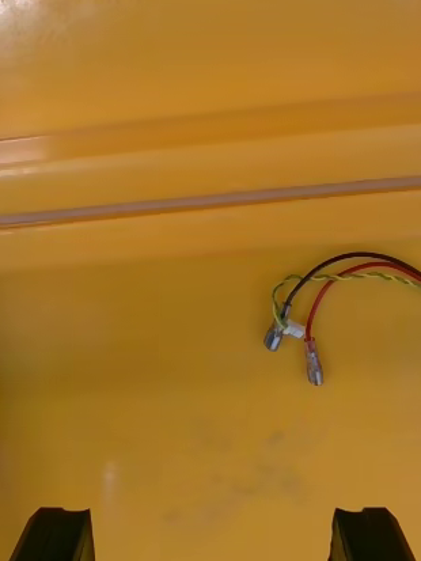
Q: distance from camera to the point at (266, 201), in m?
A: about 0.160 metres
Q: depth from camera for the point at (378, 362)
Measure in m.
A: about 0.245 metres
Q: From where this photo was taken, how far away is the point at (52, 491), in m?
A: about 0.284 metres
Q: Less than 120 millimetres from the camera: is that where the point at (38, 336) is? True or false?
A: false
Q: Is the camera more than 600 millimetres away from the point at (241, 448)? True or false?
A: false
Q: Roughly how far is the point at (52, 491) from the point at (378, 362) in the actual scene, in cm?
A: about 18.0 centimetres
